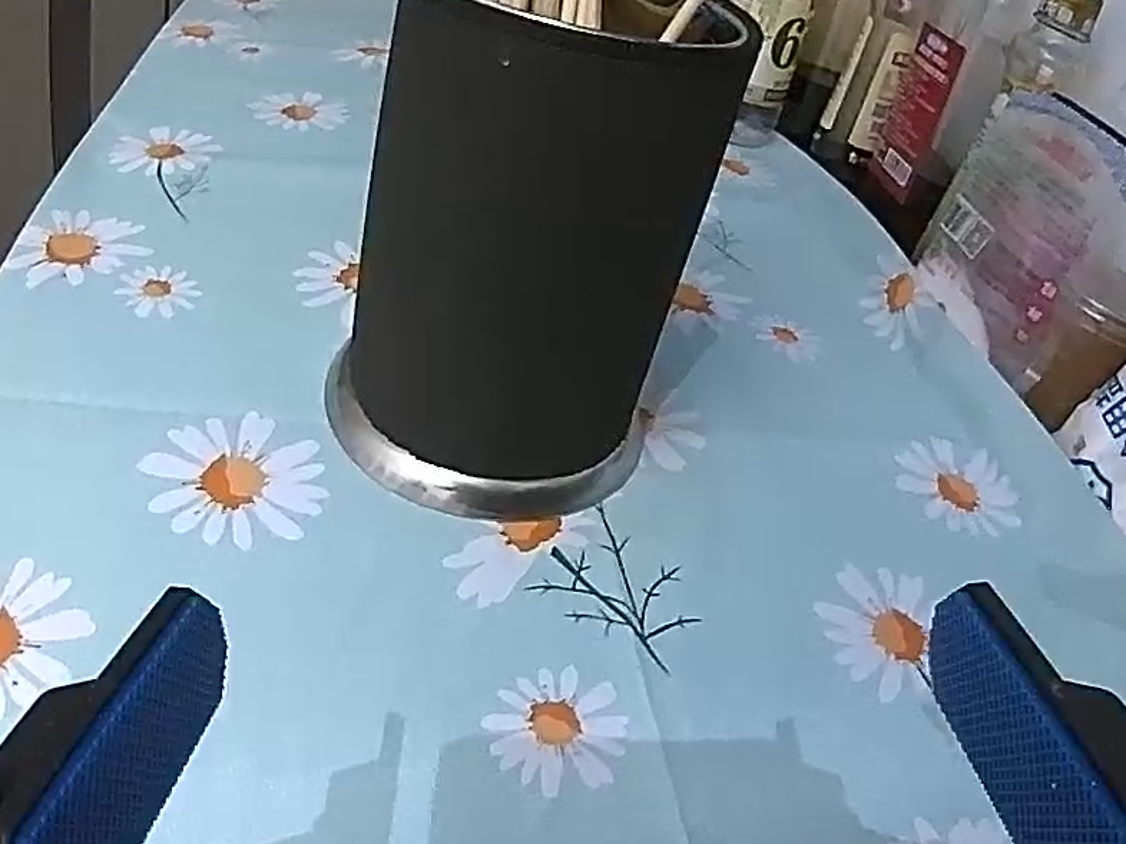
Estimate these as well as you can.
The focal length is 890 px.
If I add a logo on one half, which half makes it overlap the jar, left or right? right
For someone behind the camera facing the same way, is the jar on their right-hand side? yes
